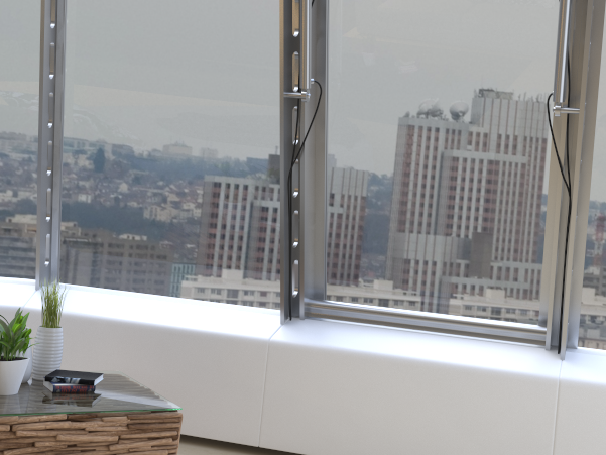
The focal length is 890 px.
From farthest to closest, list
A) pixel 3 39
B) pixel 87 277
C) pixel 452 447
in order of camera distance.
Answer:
pixel 87 277 > pixel 3 39 > pixel 452 447

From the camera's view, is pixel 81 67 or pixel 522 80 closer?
pixel 522 80

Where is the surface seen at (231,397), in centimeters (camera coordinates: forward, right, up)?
(494, -39, -93)

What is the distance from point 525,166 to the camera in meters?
4.70

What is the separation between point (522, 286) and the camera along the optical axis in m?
4.88

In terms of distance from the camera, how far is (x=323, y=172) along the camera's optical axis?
5.05 metres

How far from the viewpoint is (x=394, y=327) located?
198 inches

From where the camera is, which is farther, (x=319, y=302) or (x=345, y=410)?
(x=319, y=302)

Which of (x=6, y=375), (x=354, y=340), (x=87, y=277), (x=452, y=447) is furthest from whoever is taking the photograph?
(x=87, y=277)

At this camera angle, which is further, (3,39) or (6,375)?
(3,39)

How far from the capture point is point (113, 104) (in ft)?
17.8

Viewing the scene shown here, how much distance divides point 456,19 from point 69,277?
2974 mm

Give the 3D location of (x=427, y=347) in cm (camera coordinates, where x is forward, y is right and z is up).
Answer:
(475, 66, -64)

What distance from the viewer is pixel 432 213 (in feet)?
16.2

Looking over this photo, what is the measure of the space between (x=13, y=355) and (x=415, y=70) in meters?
2.45

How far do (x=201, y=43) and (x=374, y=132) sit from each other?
1.13 metres

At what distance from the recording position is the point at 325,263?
523 centimetres

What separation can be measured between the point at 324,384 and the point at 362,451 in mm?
396

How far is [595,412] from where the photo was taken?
4.33 m

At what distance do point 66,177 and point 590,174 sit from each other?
3.17 meters

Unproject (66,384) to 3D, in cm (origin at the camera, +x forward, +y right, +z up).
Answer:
(411, -106, -70)

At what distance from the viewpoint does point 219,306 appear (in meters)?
5.43

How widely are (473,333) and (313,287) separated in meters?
0.97
